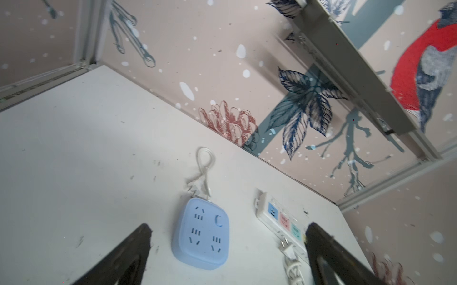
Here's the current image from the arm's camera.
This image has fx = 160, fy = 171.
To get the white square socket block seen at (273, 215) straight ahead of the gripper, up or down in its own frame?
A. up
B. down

B

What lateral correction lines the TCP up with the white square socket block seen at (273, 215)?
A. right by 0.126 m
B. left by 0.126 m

A

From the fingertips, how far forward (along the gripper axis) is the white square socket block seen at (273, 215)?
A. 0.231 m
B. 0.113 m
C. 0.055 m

A

